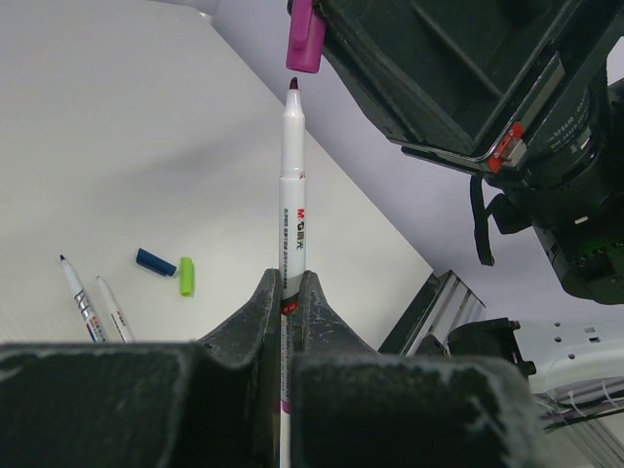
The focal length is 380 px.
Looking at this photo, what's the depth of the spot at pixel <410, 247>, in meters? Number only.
0.696
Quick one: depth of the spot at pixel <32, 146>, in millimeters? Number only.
386
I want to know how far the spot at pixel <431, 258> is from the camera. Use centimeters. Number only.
72.8
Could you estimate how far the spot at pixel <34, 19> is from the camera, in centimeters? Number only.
49.2
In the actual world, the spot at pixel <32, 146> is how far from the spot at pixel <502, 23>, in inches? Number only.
17.0
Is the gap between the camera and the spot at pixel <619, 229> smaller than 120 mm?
no
